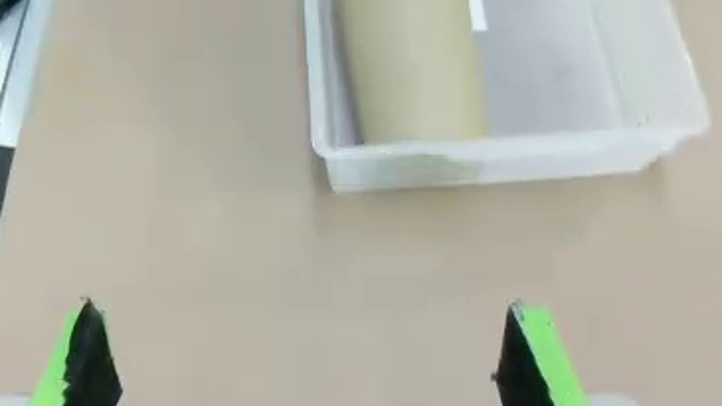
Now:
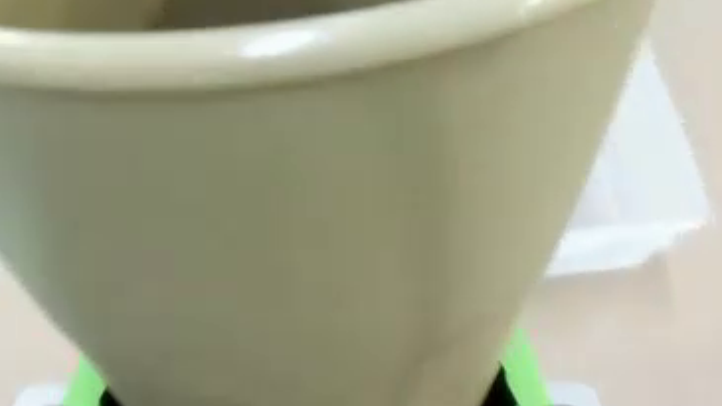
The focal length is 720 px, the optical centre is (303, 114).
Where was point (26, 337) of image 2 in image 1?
[51, 257]
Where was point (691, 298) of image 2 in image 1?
[696, 210]
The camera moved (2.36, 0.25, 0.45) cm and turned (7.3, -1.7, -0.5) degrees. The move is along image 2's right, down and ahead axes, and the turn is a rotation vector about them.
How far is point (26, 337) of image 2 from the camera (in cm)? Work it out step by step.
Match in image 1: (51, 257)
Lens distortion: too large to triangulate
Depth by eye ≈ 37.6 cm
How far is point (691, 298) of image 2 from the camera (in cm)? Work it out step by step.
Match in image 1: (696, 210)
Lens distortion: too large to triangulate
Depth by eye ≈ 36.9 cm
